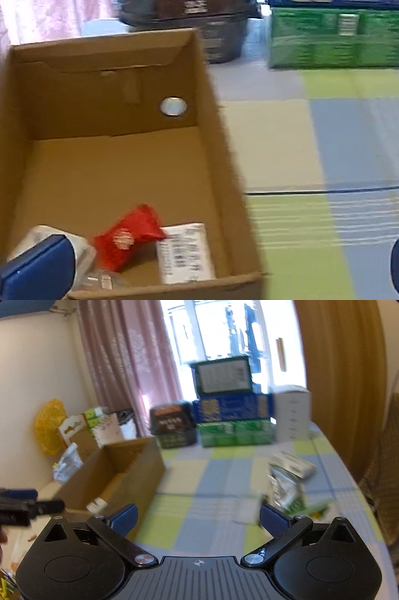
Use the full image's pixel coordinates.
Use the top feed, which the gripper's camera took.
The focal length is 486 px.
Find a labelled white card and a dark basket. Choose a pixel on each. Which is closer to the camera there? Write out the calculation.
Labelled white card: pixel (183, 251), depth ~ 38.1 cm
Dark basket: pixel (188, 0), depth ~ 62.0 cm
Compare the depths: 38.1 < 62.0
Closer: labelled white card
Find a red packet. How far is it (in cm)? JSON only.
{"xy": [128, 235], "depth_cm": 39.1}
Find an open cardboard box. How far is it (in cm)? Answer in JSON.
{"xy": [62, 176], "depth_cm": 49.1}
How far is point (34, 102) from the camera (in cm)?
50.9
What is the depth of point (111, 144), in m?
0.540
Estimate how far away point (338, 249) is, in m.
0.420
